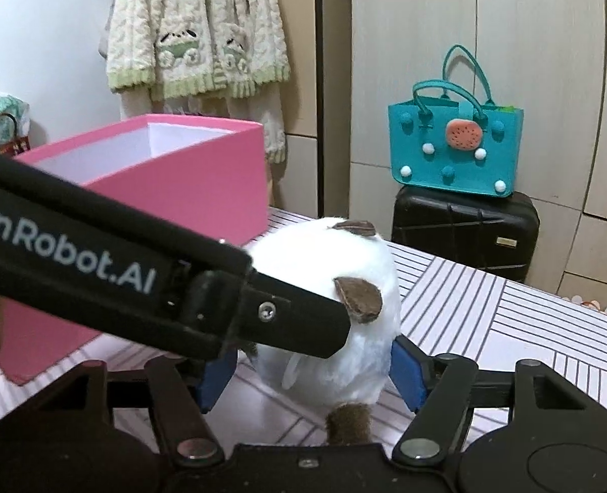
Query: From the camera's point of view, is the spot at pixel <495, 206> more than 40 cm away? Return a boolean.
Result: true
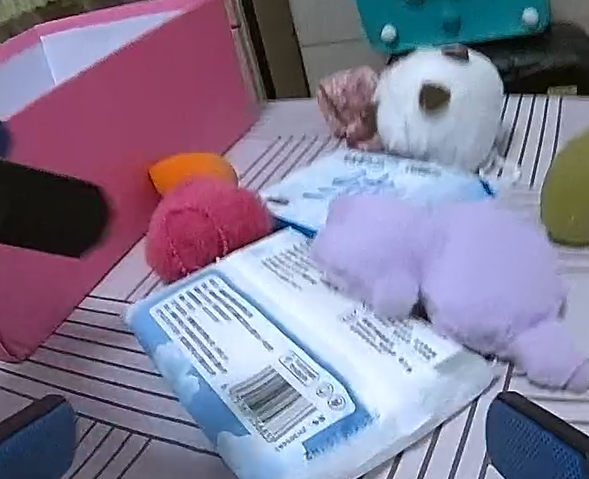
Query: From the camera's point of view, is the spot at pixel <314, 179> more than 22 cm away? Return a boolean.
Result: true
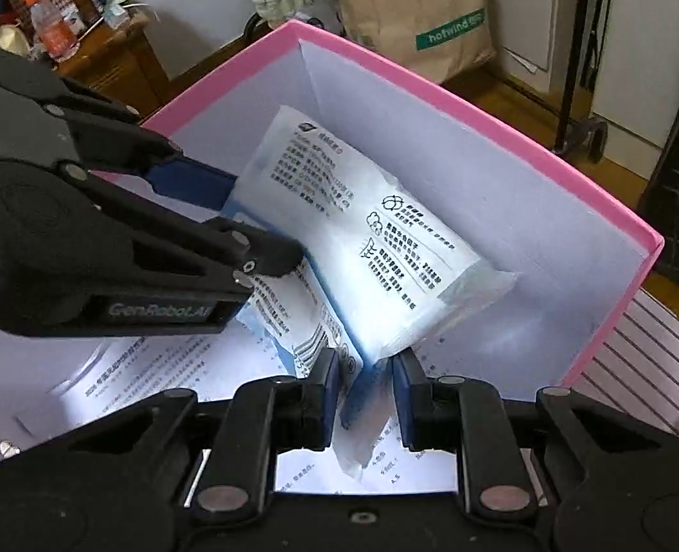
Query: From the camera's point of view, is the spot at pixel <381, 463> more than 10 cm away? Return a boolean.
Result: true
